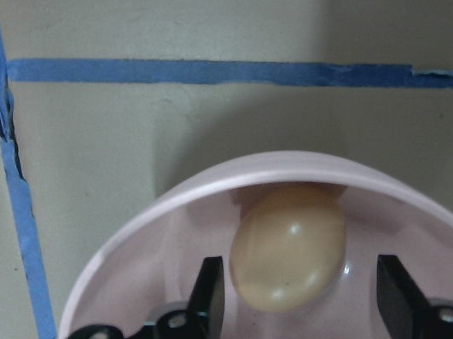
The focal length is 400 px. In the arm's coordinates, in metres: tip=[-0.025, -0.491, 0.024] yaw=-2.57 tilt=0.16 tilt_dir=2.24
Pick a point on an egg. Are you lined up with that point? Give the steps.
Egg: at (287, 249)
Spot straight below the gripper: (299, 277)
Error right in the image ≈ -0.005 m
Error up in the image ≈ 0.015 m
Image right, in the arm's axes = (cos(yaw), sin(yaw)) = (cos(-2.57), sin(-2.57)) = (-0.841, -0.541)
Image up, in the arm's axes = (-sin(yaw), cos(yaw)) = (0.541, -0.841)
Move = error right × image right + error up × image up = -0.005 × (-0.841, -0.541) + 0.015 × (0.541, -0.841) = (0.012, -0.010) m
Target = tip + move = (-0.025, -0.491) + (0.012, -0.010) = (-0.013, -0.501) m
Distance to move = √(0.012² + (-0.010)²) = 0.016 m
Lined up (within 0.02 m)? 0.016 < 0.02, so yes
